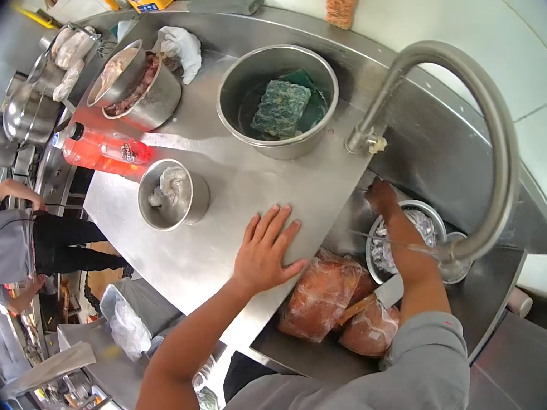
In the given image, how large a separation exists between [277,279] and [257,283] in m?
0.035

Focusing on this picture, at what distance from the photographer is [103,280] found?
4.457 feet

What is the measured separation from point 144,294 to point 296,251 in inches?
38.79

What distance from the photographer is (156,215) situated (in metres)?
0.386

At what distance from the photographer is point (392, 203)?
46.8cm

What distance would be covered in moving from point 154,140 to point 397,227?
1.885 feet

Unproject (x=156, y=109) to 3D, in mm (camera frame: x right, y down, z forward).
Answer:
(-246, -200, 381)

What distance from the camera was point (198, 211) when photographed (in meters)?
0.418

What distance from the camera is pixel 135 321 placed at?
0.808 meters

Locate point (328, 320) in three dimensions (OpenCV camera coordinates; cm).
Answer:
(13.3, 28.3, 47.2)

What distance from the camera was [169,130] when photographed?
0.444m

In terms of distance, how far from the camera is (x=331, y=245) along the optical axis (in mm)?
675

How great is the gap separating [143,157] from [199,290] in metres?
0.308

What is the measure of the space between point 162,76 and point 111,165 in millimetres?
226

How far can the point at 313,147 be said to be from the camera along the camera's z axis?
0.392m

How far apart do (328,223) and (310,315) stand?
0.817 ft

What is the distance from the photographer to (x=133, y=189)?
44.8cm

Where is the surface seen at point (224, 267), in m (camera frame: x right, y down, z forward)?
(-0.094, 0.119, 0.407)
